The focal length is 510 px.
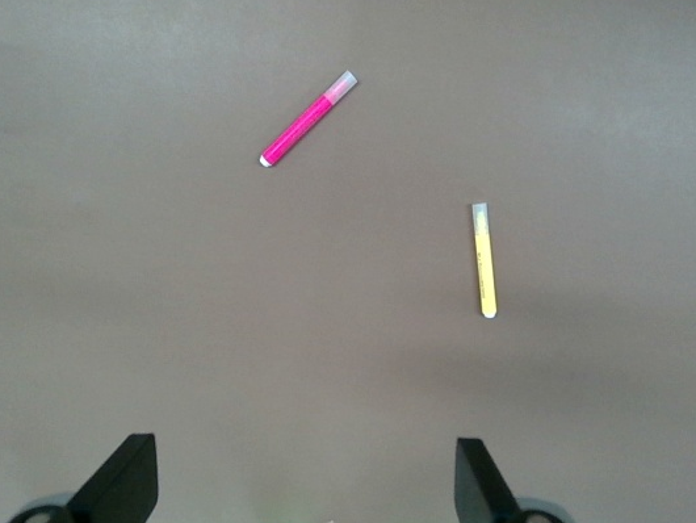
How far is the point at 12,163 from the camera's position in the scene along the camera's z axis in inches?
22.18

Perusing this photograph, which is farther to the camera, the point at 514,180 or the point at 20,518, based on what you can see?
the point at 514,180

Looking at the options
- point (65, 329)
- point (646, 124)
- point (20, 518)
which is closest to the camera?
point (20, 518)

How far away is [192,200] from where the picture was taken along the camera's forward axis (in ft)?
1.87

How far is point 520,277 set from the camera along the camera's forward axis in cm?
58.5

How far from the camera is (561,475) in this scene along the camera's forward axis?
641mm

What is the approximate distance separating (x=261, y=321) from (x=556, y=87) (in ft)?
1.37

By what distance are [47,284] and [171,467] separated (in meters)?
0.27

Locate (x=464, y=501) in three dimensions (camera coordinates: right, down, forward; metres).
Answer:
(0.032, 0.065, 0.137)

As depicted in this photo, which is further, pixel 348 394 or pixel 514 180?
pixel 348 394

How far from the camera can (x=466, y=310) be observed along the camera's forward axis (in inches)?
23.43

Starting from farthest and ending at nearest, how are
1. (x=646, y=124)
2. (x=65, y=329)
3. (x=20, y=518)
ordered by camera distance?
(x=65, y=329)
(x=646, y=124)
(x=20, y=518)

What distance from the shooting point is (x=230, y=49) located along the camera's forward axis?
1.754 ft

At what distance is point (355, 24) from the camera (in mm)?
528

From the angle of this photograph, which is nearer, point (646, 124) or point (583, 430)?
point (646, 124)

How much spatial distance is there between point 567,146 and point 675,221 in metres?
0.15

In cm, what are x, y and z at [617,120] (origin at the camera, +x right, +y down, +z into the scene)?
(29.0, -15.2, 54.5)

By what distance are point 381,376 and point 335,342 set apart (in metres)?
0.07

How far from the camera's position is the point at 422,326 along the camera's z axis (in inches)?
23.64

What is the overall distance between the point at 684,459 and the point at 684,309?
199mm

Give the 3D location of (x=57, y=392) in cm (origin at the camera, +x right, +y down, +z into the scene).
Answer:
(-36.3, 16.3, 62.5)

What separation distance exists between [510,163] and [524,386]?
26.8 cm

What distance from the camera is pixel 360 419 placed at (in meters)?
0.63
